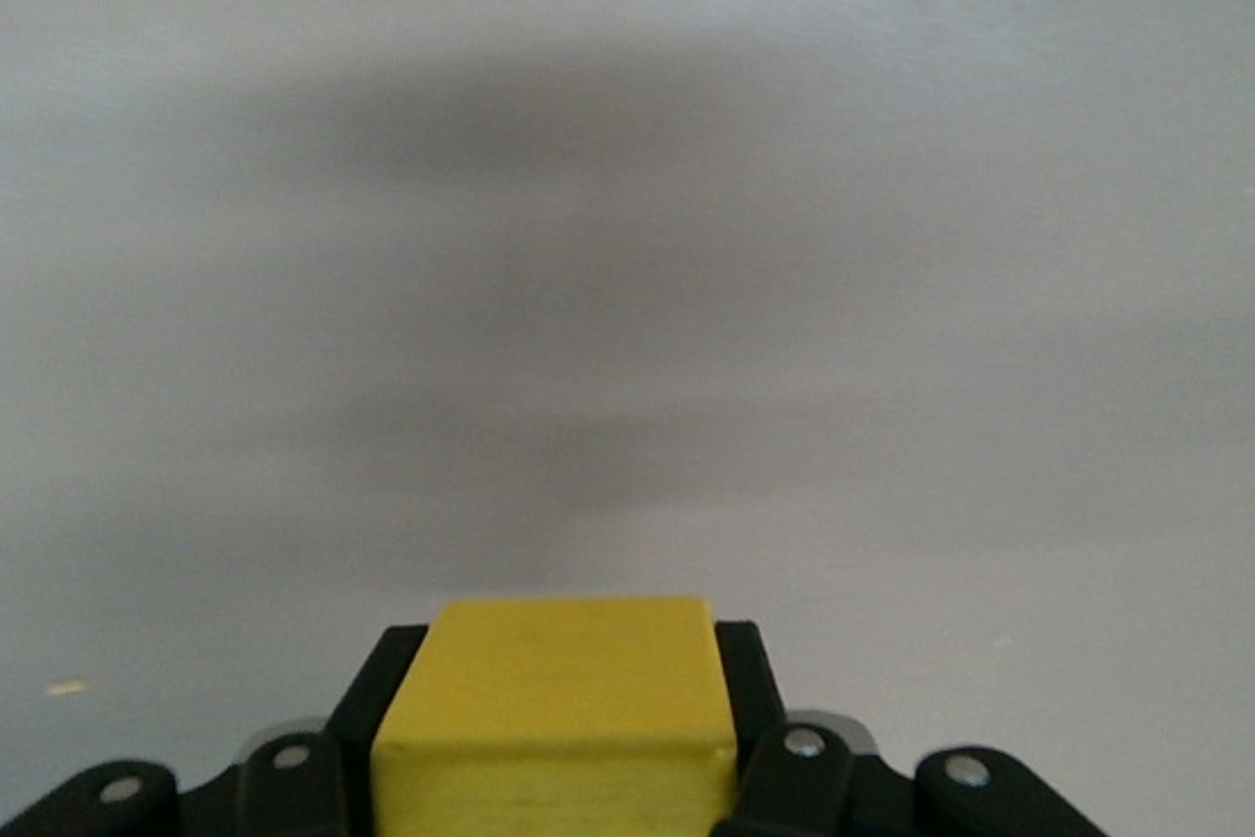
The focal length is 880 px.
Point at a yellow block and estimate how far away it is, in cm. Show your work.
Pixel: (555, 749)
Edge pixels: (376, 742), (733, 742)
Size in pixels = 733 − 376 = 357 px
True size ≈ 4.6 cm
Distance from the camera = focal length × true size / size in pixels = 880 × 4.6 / 357 = 11.3 cm
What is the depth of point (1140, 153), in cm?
22.2
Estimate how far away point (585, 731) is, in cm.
11.3
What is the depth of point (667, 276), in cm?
24.0
